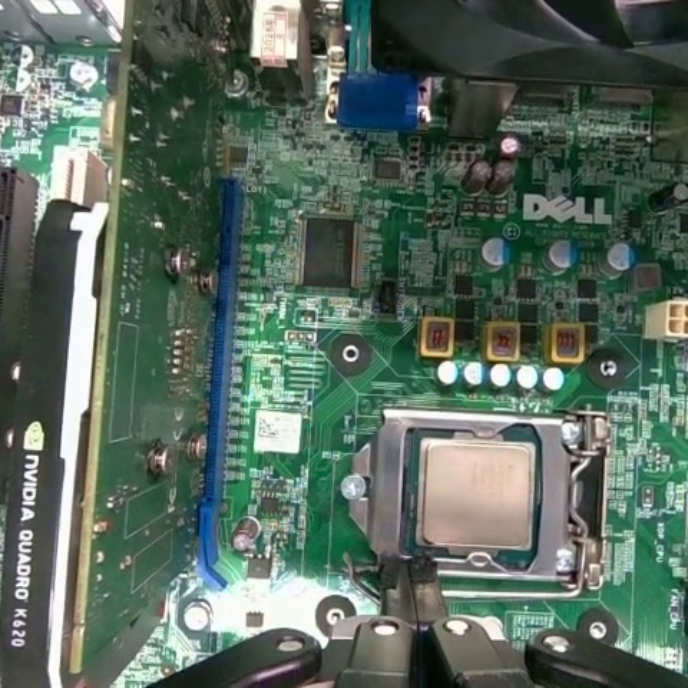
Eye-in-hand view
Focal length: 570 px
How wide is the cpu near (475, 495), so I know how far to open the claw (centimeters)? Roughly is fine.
roughly 3 centimeters
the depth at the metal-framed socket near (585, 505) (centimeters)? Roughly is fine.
roughly 16 centimeters
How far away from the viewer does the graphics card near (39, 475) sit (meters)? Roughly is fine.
roughly 0.09 meters
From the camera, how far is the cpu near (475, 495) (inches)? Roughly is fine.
roughly 6 inches
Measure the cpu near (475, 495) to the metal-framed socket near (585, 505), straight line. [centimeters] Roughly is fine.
roughly 3 centimeters
